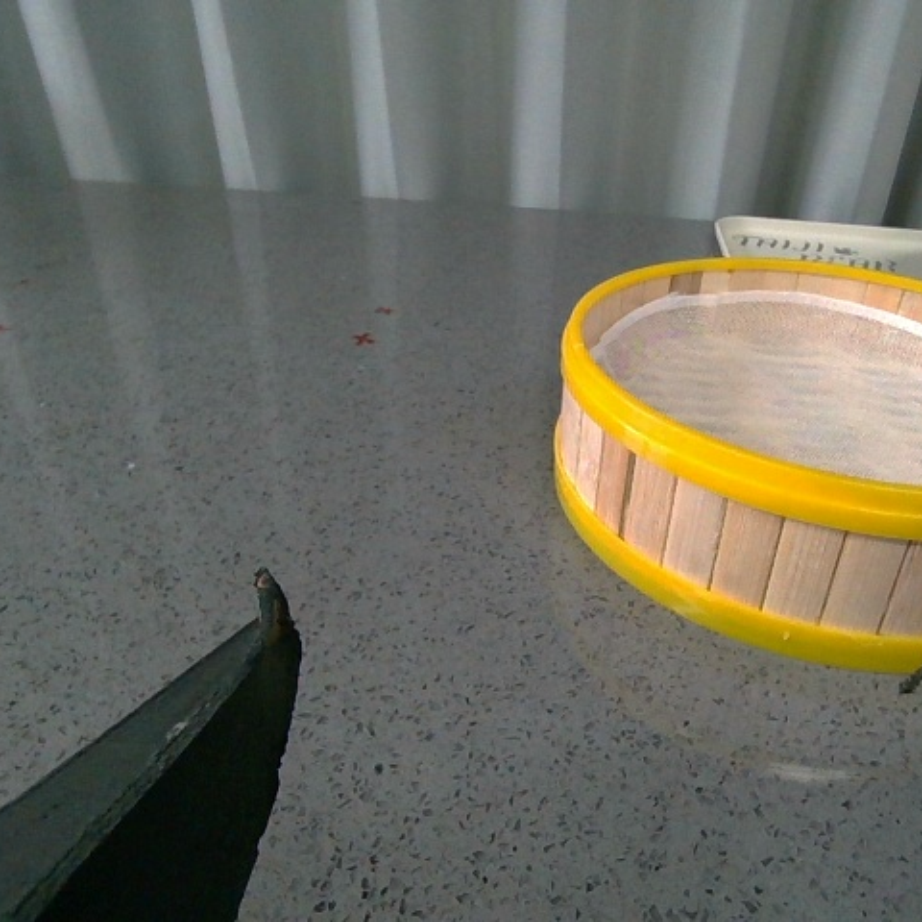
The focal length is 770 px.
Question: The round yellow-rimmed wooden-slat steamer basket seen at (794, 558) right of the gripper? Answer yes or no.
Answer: Yes.

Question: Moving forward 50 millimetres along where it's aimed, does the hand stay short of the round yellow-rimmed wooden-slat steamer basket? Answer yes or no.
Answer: Yes.

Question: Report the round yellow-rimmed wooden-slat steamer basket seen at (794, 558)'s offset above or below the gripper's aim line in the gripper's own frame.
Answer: Down: 67 millimetres.

